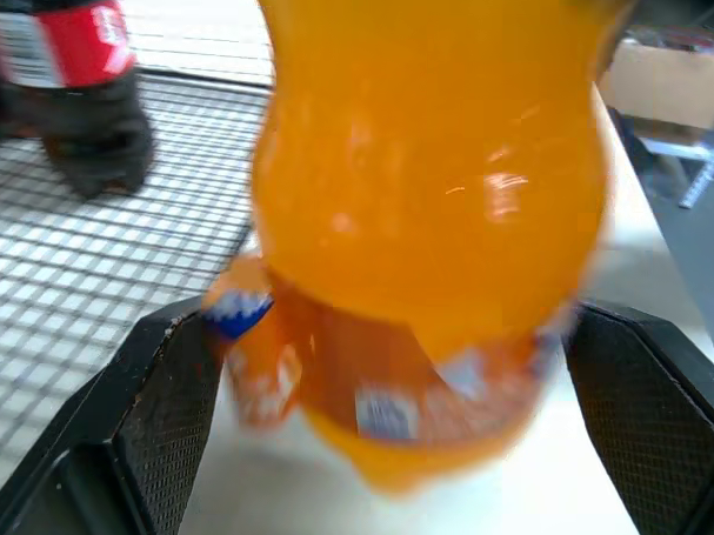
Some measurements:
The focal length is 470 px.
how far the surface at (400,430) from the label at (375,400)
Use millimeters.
7 mm

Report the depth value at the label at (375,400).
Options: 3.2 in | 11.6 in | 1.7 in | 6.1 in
3.2 in

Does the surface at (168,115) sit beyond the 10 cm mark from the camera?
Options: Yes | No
Yes

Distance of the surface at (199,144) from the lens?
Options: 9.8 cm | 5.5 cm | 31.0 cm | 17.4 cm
31.0 cm

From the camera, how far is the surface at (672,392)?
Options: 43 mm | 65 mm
65 mm

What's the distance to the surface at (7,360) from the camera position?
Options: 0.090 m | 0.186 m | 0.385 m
0.186 m

